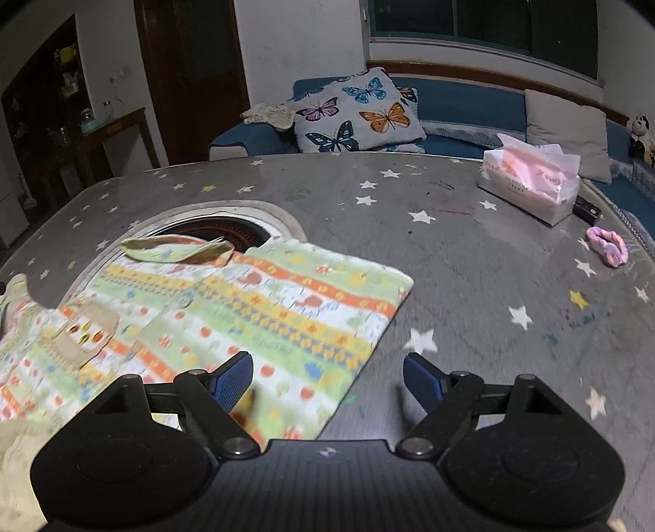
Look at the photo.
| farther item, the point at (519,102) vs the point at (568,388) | point at (519,102) |
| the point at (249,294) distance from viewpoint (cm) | 24 |
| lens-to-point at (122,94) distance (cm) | 176 |
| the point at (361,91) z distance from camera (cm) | 129 |
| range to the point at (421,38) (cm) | 161 |
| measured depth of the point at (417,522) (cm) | 3 |
